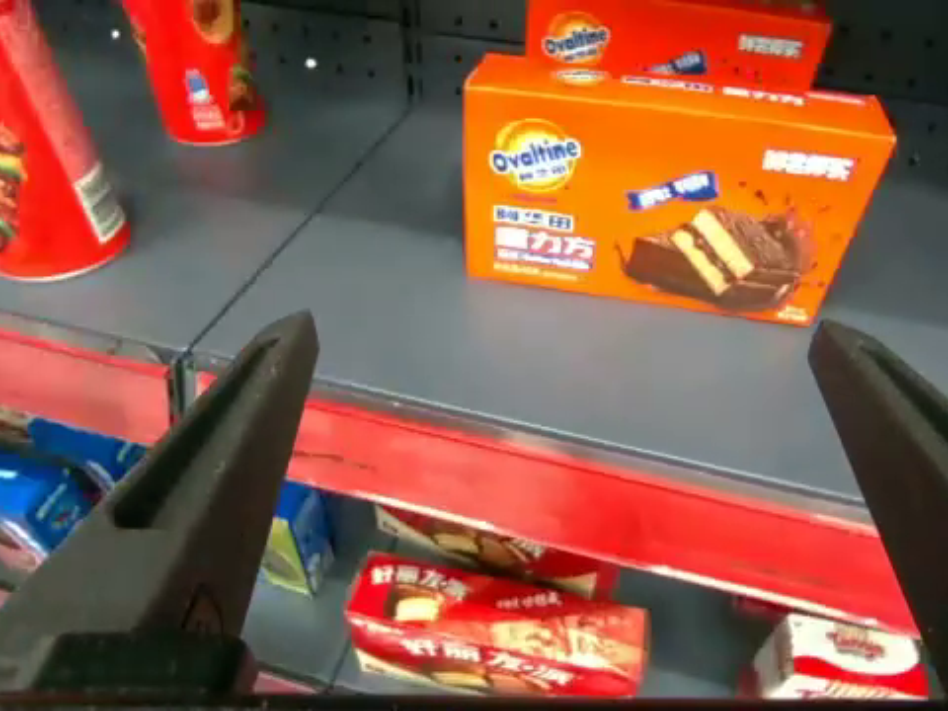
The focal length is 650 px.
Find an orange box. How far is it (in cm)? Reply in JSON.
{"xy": [668, 190], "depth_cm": 30.2}
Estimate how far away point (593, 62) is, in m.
0.416
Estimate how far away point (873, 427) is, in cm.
10.2
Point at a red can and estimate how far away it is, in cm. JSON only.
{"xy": [190, 36], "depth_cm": 39.3}
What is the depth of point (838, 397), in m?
0.113
